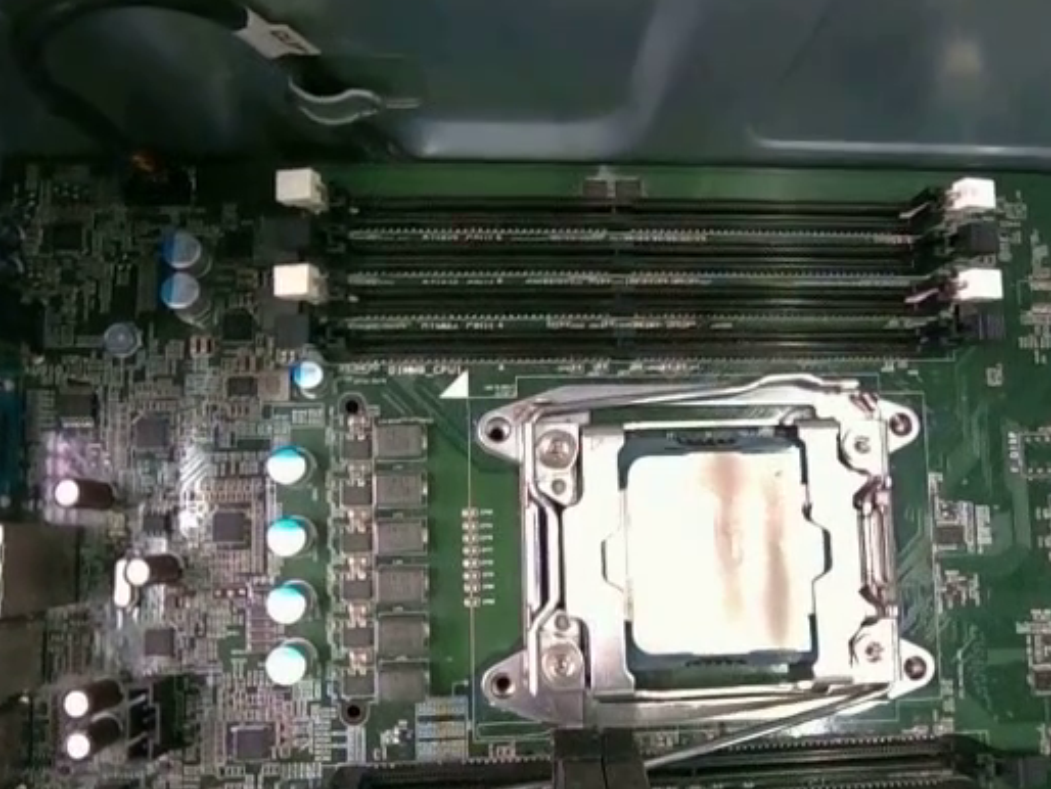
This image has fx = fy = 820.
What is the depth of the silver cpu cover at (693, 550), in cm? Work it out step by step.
Actual size ≈ 8.3 cm
Edges: (524, 558), (892, 542)
Size in the image = √((892 − 524)² + (558 − 542)²) = 368 px
Depth = focal length × actual size / size in the image = 820 × 8.3 / 368 = 18.5 cm
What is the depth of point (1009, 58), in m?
0.15
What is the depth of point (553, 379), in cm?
18.4
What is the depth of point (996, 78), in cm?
16.1
